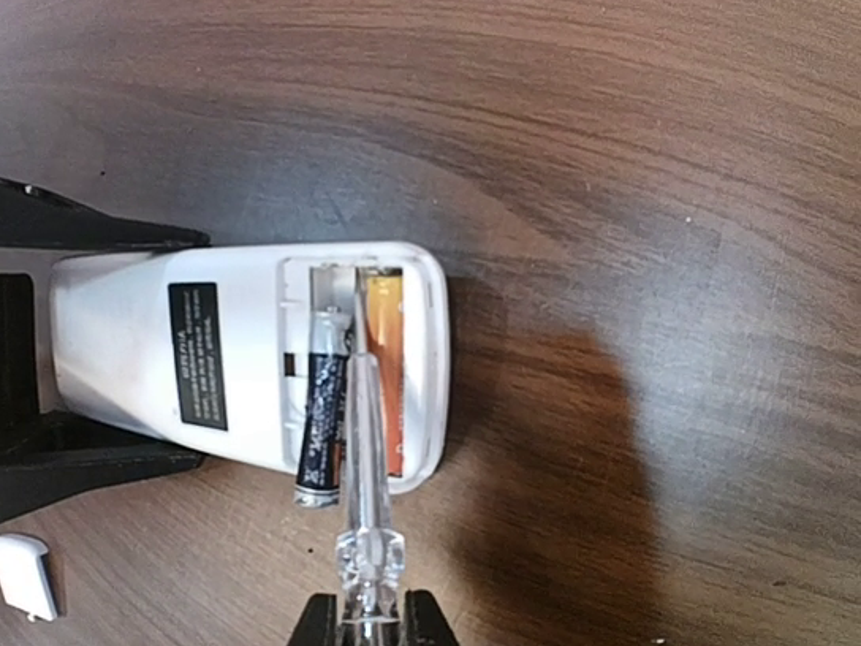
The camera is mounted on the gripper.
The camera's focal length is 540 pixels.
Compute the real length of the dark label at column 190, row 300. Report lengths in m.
~0.035 m
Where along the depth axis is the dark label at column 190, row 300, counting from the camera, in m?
~0.127 m
